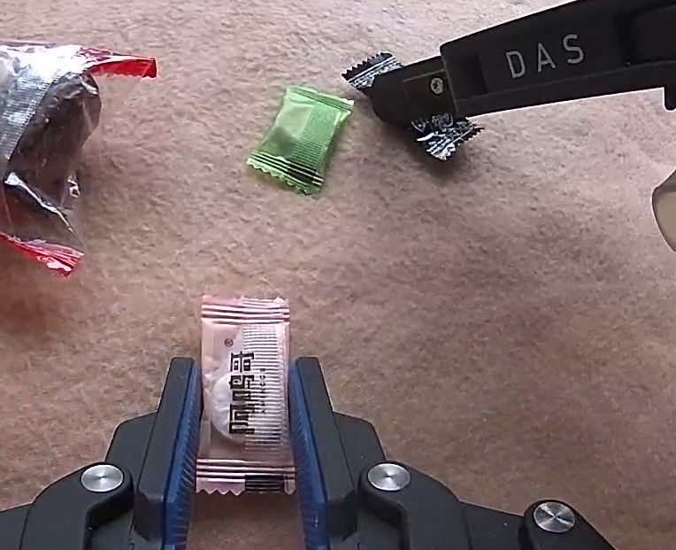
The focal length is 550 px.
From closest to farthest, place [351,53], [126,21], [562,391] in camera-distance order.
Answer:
[562,391], [126,21], [351,53]

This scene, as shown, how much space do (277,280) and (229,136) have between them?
5.5 centimetres

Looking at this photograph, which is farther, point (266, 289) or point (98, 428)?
point (266, 289)

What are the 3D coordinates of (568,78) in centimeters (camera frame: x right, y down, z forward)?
(4.5, -3.5, 9.1)

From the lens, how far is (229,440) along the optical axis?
0.380ft

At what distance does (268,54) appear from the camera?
19.8cm

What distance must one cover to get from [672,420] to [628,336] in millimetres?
35

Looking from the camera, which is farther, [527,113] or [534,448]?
[527,113]

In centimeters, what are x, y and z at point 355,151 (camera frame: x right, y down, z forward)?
(0.6, -4.2, 18.3)

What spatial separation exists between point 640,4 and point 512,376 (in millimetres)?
107

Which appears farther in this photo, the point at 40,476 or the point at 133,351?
the point at 133,351

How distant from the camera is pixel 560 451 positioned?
0.476 feet

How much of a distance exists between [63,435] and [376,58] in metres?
0.17

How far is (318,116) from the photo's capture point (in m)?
0.18

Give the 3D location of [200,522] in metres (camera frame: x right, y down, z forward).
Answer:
(-0.029, 0.056, 0.111)

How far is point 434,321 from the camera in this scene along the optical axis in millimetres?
155

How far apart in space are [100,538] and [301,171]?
0.13 metres

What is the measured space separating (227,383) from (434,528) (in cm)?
6.4

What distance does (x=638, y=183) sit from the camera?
0.731 feet

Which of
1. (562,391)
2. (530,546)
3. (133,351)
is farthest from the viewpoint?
(562,391)

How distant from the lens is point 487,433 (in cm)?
14.2

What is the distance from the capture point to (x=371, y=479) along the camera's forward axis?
8.1 cm

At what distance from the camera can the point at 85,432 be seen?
11.3cm
